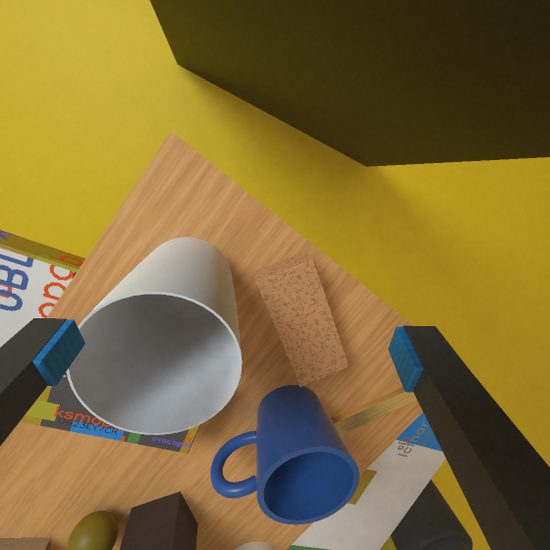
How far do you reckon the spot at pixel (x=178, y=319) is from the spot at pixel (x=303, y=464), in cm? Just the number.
17.0
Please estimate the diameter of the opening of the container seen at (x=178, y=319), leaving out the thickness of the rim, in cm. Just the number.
6.6
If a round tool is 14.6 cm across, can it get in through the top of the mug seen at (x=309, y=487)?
no
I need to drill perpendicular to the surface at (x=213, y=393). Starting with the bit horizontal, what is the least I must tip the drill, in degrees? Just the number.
0
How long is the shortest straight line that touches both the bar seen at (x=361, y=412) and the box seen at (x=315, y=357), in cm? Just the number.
7.1
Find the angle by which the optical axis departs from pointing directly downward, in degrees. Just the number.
21
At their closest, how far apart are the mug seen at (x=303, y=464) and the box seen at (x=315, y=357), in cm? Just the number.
1.4
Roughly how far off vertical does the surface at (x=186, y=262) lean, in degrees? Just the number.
1
